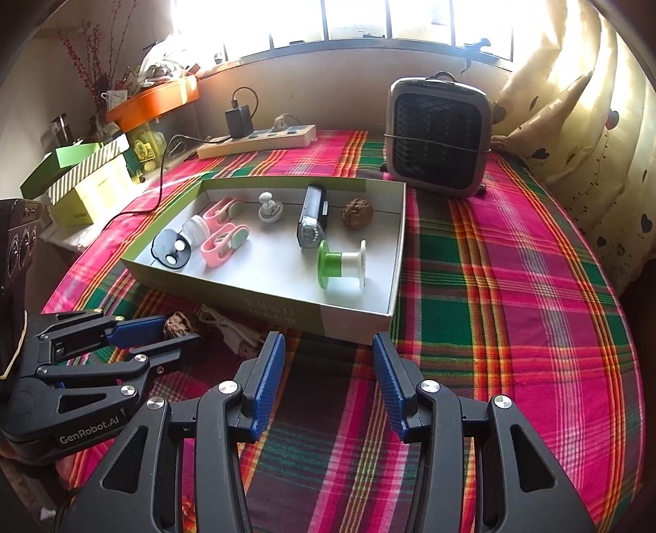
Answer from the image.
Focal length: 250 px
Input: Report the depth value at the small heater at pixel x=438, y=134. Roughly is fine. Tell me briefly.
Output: About 8 inches.
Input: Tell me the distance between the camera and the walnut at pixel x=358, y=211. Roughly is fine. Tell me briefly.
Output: I'd say 8 inches.
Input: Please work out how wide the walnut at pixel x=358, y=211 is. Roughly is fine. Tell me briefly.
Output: Roughly 1 inch.
